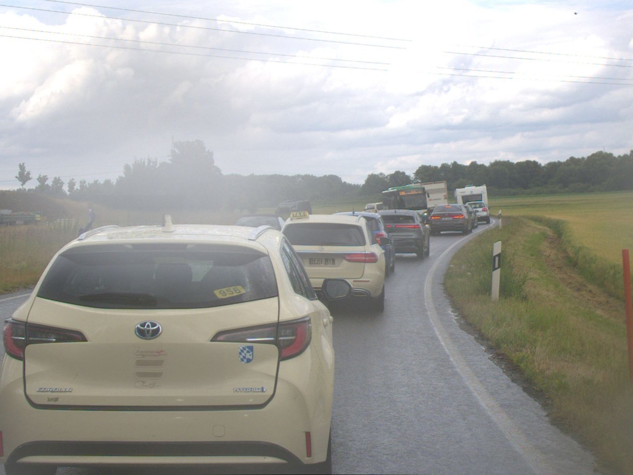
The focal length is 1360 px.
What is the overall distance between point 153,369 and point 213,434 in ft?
1.43

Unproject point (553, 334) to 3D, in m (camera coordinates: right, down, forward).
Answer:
(2.67, 1.08, 15.28)

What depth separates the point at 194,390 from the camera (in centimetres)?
648

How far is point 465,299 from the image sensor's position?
2278 centimetres

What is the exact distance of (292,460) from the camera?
250 inches

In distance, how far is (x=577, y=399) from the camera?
10.4 meters

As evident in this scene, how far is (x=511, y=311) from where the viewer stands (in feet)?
59.7

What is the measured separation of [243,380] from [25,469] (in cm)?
116

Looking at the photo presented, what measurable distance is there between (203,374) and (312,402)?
535mm

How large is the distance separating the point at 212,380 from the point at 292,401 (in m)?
0.39

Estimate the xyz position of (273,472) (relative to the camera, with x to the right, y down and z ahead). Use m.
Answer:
(-0.20, 1.09, 6.32)

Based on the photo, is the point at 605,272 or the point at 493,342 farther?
the point at 605,272

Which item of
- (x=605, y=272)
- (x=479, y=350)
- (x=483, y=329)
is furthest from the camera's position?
(x=605, y=272)

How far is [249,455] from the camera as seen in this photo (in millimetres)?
6245

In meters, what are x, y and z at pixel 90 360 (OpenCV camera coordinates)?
(-1.05, 0.57, 6.31)

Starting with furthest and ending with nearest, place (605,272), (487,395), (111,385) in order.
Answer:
(605,272) → (487,395) → (111,385)

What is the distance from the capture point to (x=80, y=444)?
6.30m

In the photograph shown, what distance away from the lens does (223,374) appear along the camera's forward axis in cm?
632

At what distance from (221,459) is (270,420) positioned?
0.30m

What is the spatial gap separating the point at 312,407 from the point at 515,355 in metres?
8.20

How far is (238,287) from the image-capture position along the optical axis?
721 cm

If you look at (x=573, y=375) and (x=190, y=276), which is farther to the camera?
(x=573, y=375)

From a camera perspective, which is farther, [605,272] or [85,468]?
[605,272]
